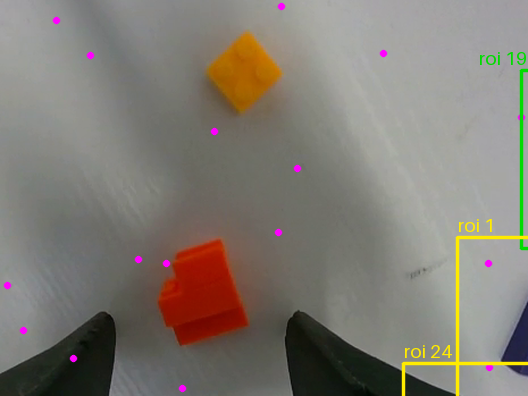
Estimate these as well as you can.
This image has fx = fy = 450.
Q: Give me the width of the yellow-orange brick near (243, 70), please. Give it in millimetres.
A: Approximately 17 mm.
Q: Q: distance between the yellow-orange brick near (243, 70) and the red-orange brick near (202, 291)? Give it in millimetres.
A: I'd say 64 mm.
